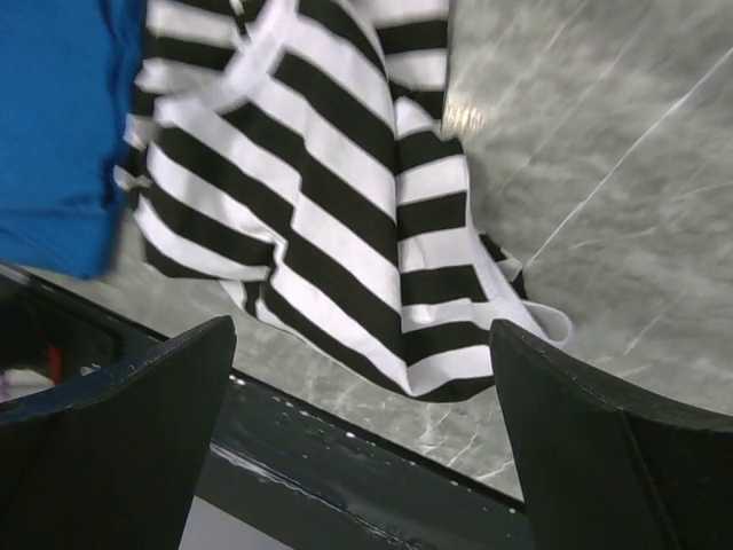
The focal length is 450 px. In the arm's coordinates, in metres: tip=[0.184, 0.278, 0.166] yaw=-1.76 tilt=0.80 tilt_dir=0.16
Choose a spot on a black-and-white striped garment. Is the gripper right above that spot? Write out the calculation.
Black-and-white striped garment: pixel (296, 169)
Going straight down, the gripper lands at: (429, 282)
Offset right in the picture ≈ -0.082 m
Offset up in the picture ≈ 0.063 m
Picture right, in the arm's axes = (cos(yaw), sin(yaw)) = (cos(-1.76), sin(-1.76)) = (-0.188, -0.982)
Picture up, in the arm's axes = (-sin(yaw), cos(yaw)) = (0.982, -0.188)
Move = offset right × picture right + offset up × picture up = -0.082 × (-0.188, -0.982) + 0.063 × (0.982, -0.188) = (0.077, 0.069) m
Goal = tip + move = (0.184, 0.278) + (0.077, 0.069) = (0.261, 0.347) m
Length of the move = √(0.077² + 0.069²) = 0.103 m
Lined up (within 0.02 m)? 0.103 ≥ 0.02, so no
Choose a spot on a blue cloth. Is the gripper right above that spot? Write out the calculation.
Blue cloth: pixel (70, 60)
Going straight down, the gripper lands at: (429, 282)
Offset right in the picture ≈ -0.266 m
Offset up in the picture ≈ 0.146 m
Picture right, in the arm's axes = (cos(yaw), sin(yaw)) = (cos(-1.76), sin(-1.76)) = (-0.188, -0.982)
Picture up, in the arm's axes = (-sin(yaw), cos(yaw)) = (0.982, -0.188)
Move = offset right × picture right + offset up × picture up = -0.266 × (-0.188, -0.982) + 0.146 × (0.982, -0.188) = (0.193, 0.234) m
Goal = tip + move = (0.184, 0.278) + (0.193, 0.234) = (0.377, 0.512) m
Length of the move = √(0.193² + 0.234²) = 0.303 m
Lined up (within 0.02 m)? 0.303 ≥ 0.02, so no
